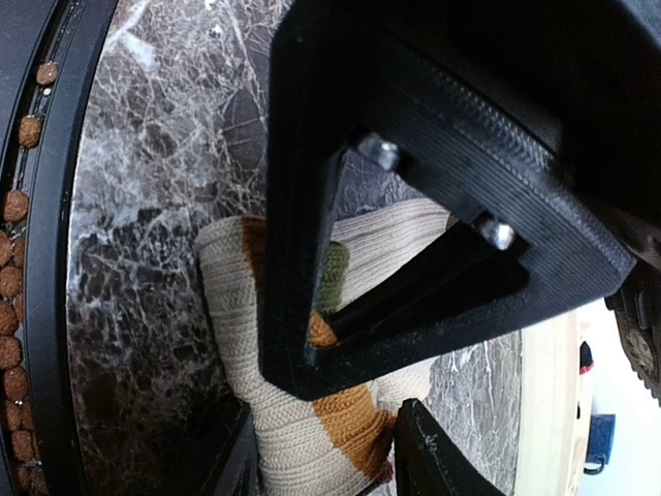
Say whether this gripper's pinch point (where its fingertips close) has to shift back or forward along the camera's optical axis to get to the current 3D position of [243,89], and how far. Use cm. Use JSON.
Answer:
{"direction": "forward", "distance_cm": 2.0}

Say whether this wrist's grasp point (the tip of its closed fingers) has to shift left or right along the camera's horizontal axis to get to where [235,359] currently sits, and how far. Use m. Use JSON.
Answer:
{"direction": "left", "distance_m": 0.022}

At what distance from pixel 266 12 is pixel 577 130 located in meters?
0.136

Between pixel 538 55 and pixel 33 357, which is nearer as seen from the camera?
pixel 538 55

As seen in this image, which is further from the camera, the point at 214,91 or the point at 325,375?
the point at 214,91

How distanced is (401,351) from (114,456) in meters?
0.075

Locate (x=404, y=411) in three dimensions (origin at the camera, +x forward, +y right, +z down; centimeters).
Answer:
(8.9, 2.3, 4.5)

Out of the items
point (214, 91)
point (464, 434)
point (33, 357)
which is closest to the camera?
point (33, 357)

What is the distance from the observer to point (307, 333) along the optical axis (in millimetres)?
73

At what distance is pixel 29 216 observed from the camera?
2.55 inches

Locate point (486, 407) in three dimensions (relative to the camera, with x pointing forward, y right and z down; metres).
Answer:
(0.210, 0.115, 0.110)

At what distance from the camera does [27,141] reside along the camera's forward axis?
6.7cm

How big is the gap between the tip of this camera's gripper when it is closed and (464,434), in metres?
0.142

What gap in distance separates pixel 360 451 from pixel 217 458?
0.127 feet

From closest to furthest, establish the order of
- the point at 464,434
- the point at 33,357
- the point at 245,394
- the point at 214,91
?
the point at 33,357 < the point at 245,394 < the point at 214,91 < the point at 464,434

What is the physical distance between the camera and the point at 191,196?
0.315 feet

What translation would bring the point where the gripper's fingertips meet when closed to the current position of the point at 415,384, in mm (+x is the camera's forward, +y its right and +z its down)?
(36, 37, 2)

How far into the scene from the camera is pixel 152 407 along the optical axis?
0.258ft

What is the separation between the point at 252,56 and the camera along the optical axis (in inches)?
4.64

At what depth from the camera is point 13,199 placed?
64mm

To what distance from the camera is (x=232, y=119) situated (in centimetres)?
10.9

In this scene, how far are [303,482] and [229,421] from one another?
0.98 inches

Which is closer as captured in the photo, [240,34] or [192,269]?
[192,269]

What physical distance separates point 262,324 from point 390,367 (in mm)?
29

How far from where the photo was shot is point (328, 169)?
0.160 ft

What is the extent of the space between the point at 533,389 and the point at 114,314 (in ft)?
1.041

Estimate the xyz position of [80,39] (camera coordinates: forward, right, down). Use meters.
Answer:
(0.074, -0.070, -0.061)
